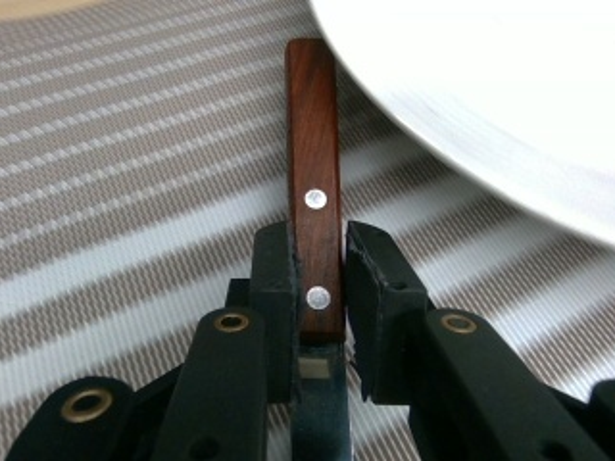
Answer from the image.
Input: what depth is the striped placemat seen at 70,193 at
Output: approx. 127 mm
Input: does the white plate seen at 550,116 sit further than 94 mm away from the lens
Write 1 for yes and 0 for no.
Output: 1
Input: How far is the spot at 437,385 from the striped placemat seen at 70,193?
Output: approx. 119 mm
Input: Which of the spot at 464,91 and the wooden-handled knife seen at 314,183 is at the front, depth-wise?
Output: the wooden-handled knife seen at 314,183
